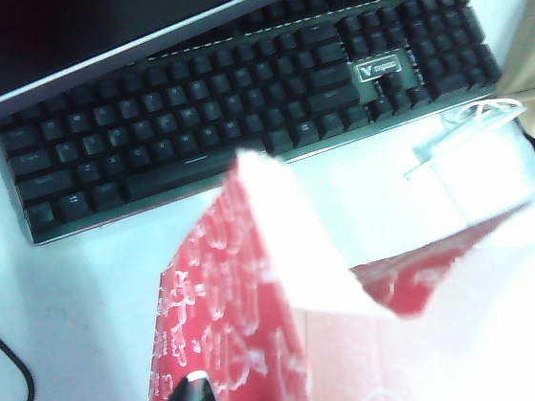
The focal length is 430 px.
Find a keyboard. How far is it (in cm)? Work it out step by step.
Pixel: (319, 71)
Edge pixels: (9, 170), (477, 20)
Size in pixels = sqrt((477 - 9)^2 + (170 - 20)^2) = 491 px
Actual size: about 42.4 cm
Depth = focal length * actual size / size in pixels = 430 * 42.4 / 491 = 37.1 cm
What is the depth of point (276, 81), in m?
0.364
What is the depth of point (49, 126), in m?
0.319
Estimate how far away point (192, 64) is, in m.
0.347
